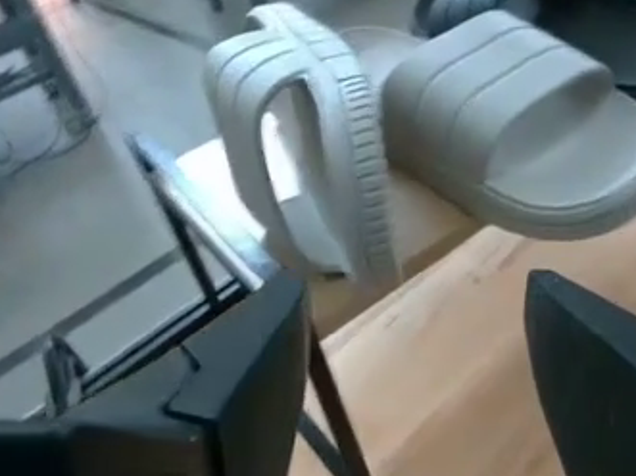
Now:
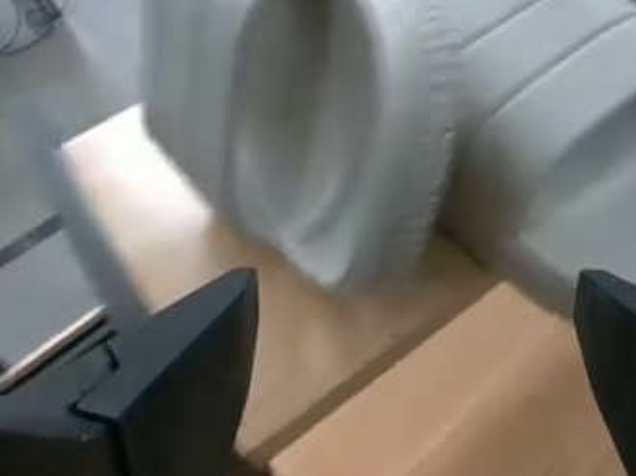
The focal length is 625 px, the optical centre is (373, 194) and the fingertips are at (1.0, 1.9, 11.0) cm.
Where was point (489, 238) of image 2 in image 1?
[465, 191]
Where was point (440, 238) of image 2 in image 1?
[438, 200]
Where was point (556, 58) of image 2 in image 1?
[500, 75]
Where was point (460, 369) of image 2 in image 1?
[460, 344]
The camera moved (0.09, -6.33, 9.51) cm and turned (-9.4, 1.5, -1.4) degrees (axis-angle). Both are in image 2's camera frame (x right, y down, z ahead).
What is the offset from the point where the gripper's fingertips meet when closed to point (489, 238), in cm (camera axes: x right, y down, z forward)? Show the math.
In image 1: (465, 191)
Lens distortion: small
Corrected for the turn = (465, 191) rotated by (9.4, -1.5, 1.4) degrees = (451, 90)
Disparity in y = 90 − 238 = -148 px
Pixels from centre = 90 − 194 = -104 px
Depth = (focal length × move down − pixels from centre × move ahead) ÷ disparity = (625 × (-6.33) − (-104) × 9.51) ÷ (-148) = (-3956.25 − (-989.04)) ÷ (-148) = -2967.21 ÷ (-148) = 20.0 cm
Right of the camera = (x − centre x) × depth ÷ focal length = (489 − 373) × 20.0 ÷ 625 = 3.7 cm
Down from the camera = (y − centre y) × depth ÷ focal length = (238 − 194) × 20.0 ÷ 625 = 1.4 cm
From the fingertips = (right, down, depth) − fingertips = (3.7, 1.4, 20.0) − (1.0, 1.9, 11.0) = (2.7, -0.5, 9.0) cm
Is that point where the fingertips would close? no
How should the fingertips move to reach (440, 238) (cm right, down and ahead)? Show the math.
In image 1: (438, 200)
Lens distortion: small
Corrected for the turn = (438, 200) rotated by (9.4, -1.5, 1.4) degrees = (423, 98)
Disparity in y = 98 − 238 = -140 px
Pixels from centre = 98 − 194 = -96 px
Depth = (focal length × move down − pixels from centre × move ahead) ÷ disparity = (625 × (-6.33) − (-96) × 9.51) ÷ (-140) = (-3956.25 − (-912.96)) ÷ (-140) = -3043.29 ÷ (-140) = 21.7 cm
Right of the camera = (x − centre x) × depth ÷ focal length = (440 − 373) × 21.7 ÷ 625 = 2.3 cm
Down from the camera = (y − centre y) × depth ÷ focal length = (238 − 194) × 21.7 ÷ 625 = 1.5 cm
From the fingertips = (right, down, depth) − fingertips = (2.3, 1.5, 21.7) − (1.0, 1.9, 11.0) = (1.3, -0.4, 10.7) cm
Is that point where the fingertips would close? no
